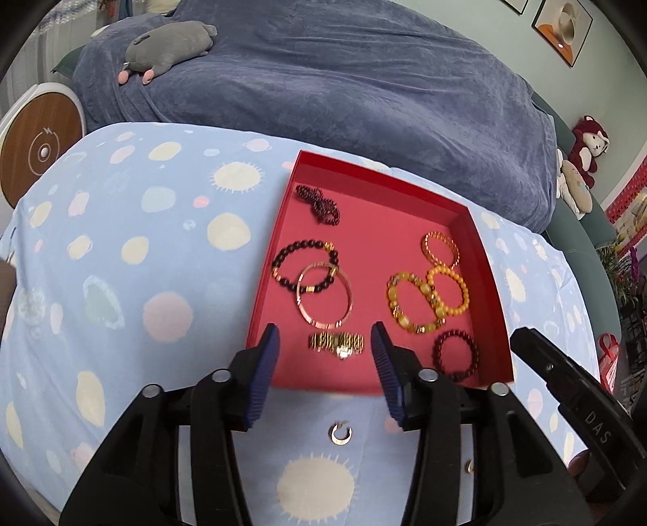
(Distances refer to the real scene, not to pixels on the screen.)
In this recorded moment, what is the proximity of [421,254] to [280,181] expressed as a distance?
200 millimetres

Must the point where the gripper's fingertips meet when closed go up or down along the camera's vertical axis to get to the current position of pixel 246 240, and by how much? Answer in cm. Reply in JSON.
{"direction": "up", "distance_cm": 5.7}

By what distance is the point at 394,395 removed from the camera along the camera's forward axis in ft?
0.24

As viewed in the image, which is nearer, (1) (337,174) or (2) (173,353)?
(2) (173,353)

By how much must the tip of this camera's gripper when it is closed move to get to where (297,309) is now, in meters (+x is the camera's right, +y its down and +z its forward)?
(-0.023, 0.006, 0.082)

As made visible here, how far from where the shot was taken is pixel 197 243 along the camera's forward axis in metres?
0.22

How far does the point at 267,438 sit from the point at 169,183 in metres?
0.29

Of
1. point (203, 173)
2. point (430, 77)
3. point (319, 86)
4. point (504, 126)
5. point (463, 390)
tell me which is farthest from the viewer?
point (504, 126)

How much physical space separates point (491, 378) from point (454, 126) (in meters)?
1.01

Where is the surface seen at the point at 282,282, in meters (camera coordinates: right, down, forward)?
(-0.037, 0.017, 0.218)

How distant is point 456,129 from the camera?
0.82m

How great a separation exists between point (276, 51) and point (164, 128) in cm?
82.7

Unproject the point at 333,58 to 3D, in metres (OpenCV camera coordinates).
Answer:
(0.041, -0.866, 0.791)

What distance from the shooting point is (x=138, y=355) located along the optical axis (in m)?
0.15

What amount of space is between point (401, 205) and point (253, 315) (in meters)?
0.25

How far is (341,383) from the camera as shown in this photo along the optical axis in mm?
187

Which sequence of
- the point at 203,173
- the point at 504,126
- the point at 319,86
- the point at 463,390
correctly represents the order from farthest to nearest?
the point at 504,126 → the point at 319,86 → the point at 203,173 → the point at 463,390

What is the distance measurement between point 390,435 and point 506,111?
1490 mm

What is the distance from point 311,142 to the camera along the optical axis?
2.363ft

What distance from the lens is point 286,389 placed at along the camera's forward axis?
0.17m

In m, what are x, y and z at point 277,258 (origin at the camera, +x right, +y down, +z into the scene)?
(-0.043, -0.004, 0.230)

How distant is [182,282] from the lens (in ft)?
0.65

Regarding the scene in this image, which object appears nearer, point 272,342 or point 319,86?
point 272,342

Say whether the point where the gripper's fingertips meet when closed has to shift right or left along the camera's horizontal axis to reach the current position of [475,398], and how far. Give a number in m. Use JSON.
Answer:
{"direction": "right", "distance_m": 0.051}

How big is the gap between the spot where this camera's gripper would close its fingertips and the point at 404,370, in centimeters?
6.0

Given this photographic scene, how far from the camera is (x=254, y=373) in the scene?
0.08m

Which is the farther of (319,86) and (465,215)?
(319,86)
